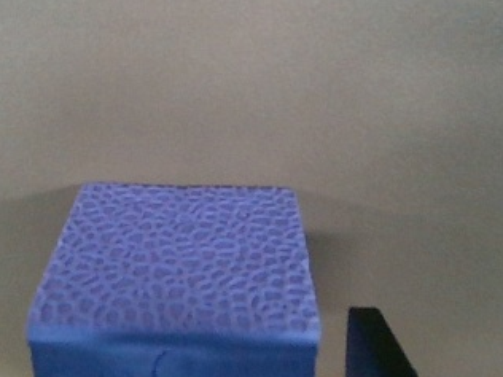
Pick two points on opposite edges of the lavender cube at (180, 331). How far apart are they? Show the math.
Real size ≈ 5.6 cm
Edge pixels: (27, 331), (319, 331)
Size in pixels = 319 − 27 = 292 px
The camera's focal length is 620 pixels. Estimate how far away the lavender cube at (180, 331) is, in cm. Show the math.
Distance from the camera = focal length × real size ÷ size in pixels = 620 × 5.6 ÷ 292 = 11.9 cm
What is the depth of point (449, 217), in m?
0.17
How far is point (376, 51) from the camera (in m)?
0.16
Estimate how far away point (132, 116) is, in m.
0.17
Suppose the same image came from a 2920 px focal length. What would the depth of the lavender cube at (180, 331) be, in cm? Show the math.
Distance from the camera = focal length × real size ÷ size in pixels = 2920 × 5.6 ÷ 292 = 56.0 cm
